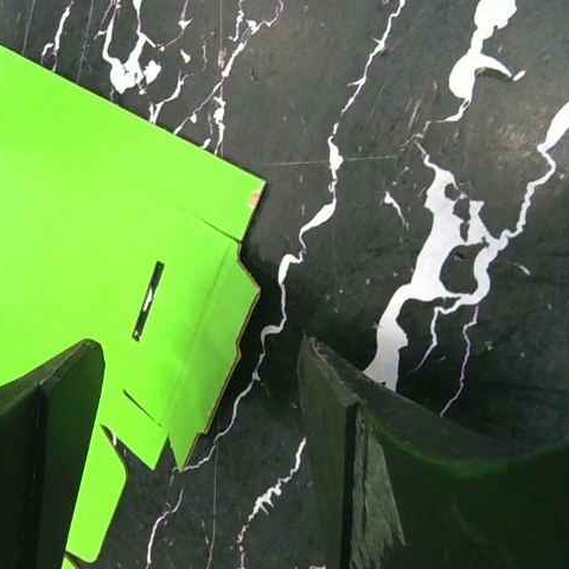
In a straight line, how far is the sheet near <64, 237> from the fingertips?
About 9.9 centimeters from the sheet near <64, 237>.
